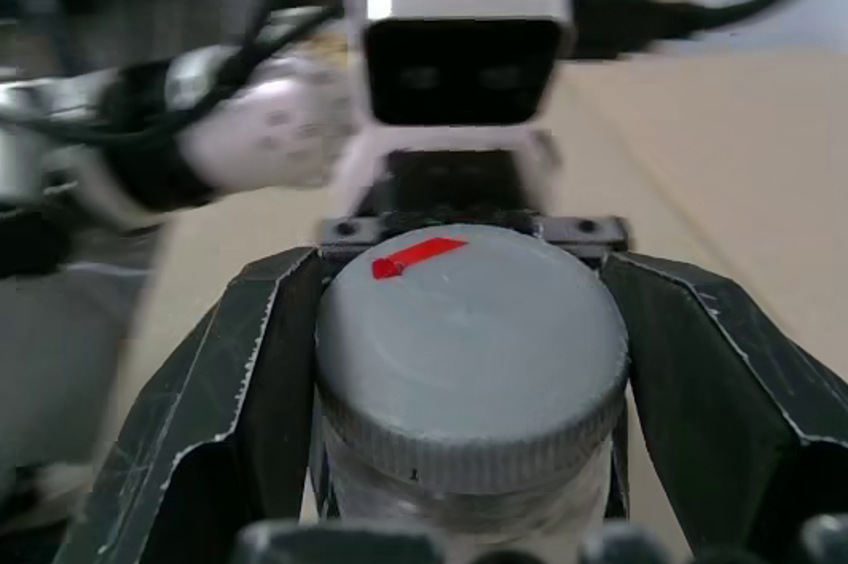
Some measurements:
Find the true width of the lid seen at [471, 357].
0.042 metres.

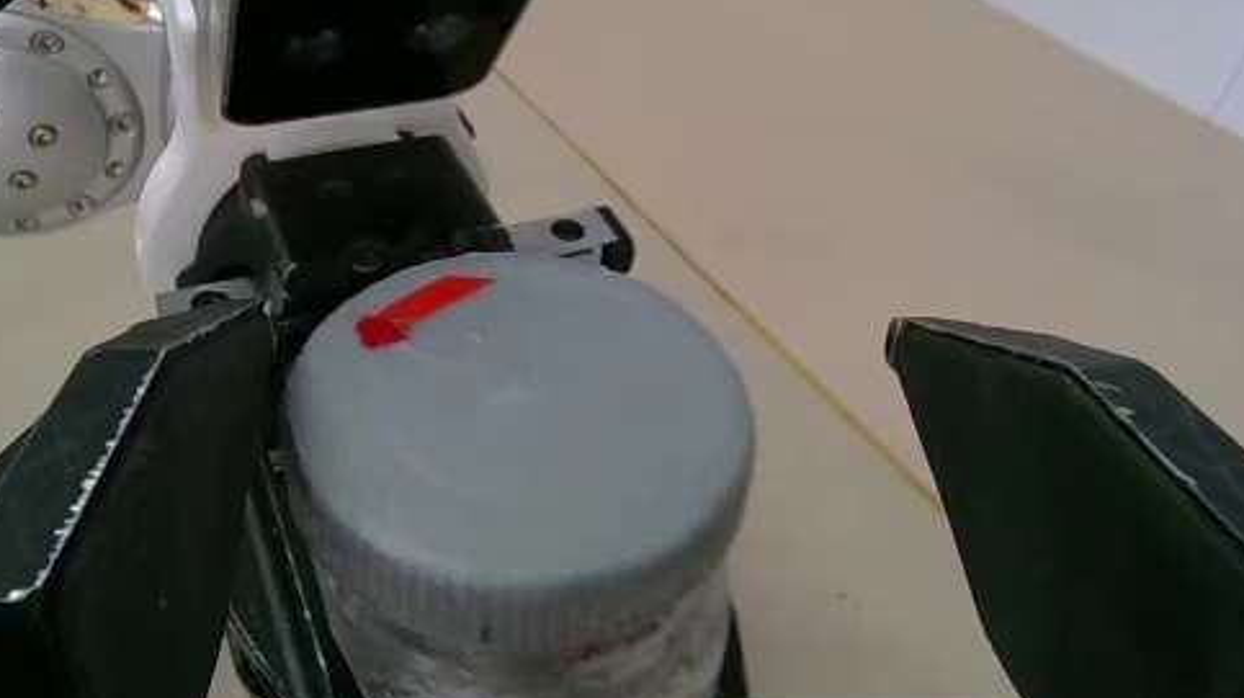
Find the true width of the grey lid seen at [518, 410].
0.044 metres.

